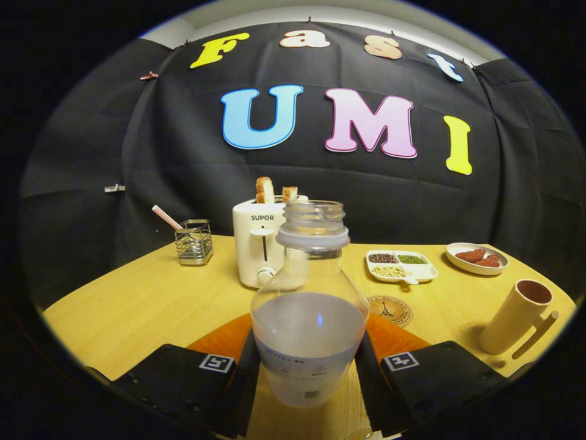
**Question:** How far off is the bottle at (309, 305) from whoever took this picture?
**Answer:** 3 in

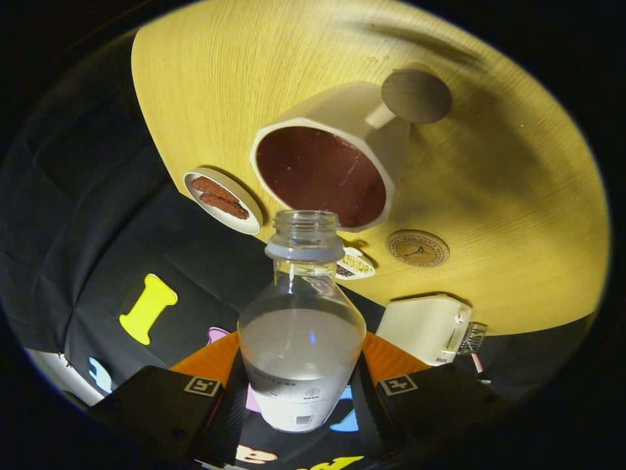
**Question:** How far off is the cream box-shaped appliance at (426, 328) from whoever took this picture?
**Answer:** 12 in

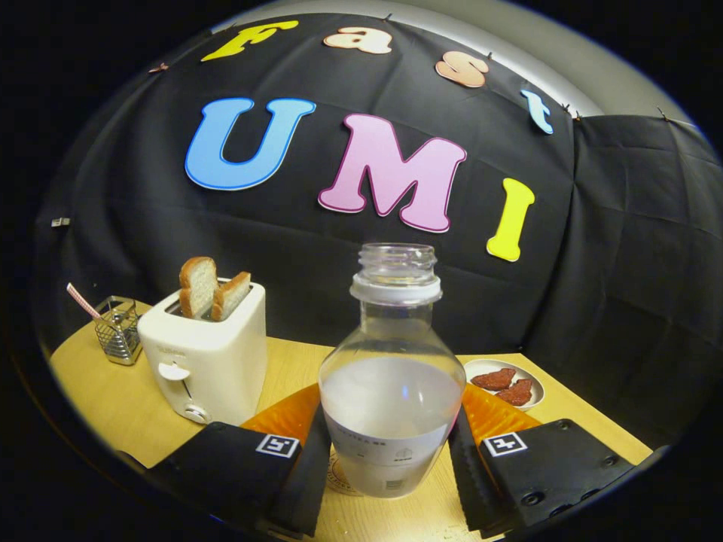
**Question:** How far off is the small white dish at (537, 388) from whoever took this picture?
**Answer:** 14 in

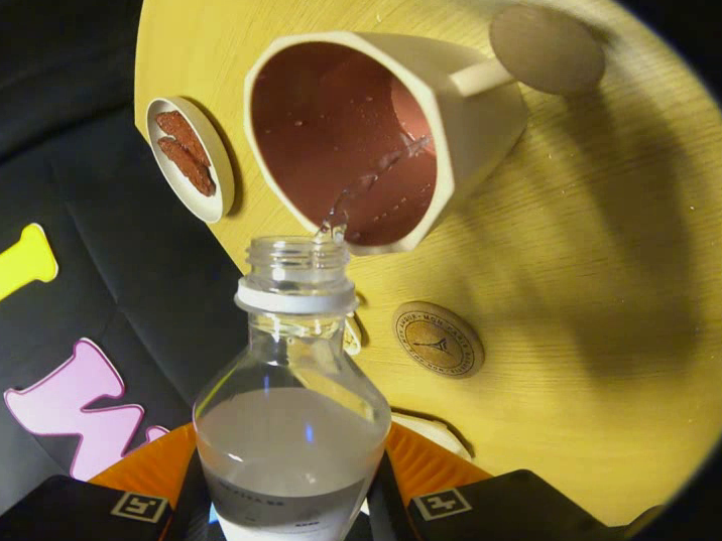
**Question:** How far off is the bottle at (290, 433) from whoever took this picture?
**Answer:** 3 in

